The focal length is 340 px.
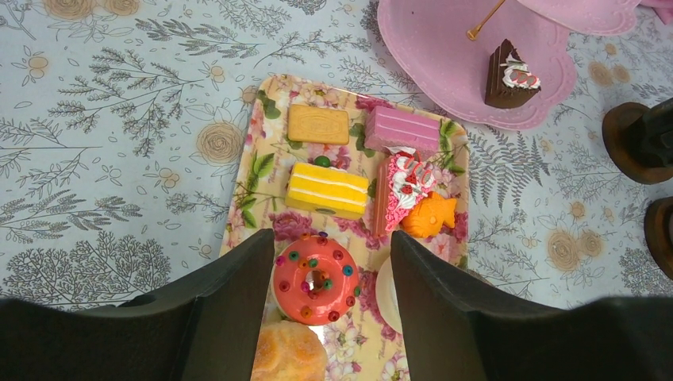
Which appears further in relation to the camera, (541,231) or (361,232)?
(541,231)

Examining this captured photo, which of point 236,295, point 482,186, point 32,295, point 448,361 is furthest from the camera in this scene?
point 482,186

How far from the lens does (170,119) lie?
291 mm

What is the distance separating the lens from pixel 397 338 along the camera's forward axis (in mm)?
288

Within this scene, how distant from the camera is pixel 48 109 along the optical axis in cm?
26.8

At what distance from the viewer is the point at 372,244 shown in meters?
0.30

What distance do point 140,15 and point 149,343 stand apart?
1.152 ft

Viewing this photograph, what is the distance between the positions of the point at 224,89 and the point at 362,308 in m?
0.23

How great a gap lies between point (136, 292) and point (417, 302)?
0.23m

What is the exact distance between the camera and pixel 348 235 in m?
0.30

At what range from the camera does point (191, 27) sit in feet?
1.04

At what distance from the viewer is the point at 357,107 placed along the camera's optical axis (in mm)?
334

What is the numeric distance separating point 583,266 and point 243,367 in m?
0.39

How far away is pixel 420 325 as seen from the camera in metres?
0.10

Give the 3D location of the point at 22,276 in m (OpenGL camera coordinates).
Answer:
(-0.221, -0.058, -0.236)

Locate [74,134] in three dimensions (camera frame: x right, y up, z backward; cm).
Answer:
(-21.0, 4.8, -26.8)

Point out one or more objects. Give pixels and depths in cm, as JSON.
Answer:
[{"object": "pink stand", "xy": [444, 48], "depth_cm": 38.8}, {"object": "red doughnut", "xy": [315, 279], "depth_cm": 25.7}, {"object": "bun", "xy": [290, 357], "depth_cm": 23.0}, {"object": "floral tray", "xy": [258, 175], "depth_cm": 29.5}, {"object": "chocolate cake", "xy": [508, 75], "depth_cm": 35.5}, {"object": "yellow cake", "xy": [327, 190], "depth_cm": 27.6}]

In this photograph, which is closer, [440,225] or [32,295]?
[32,295]
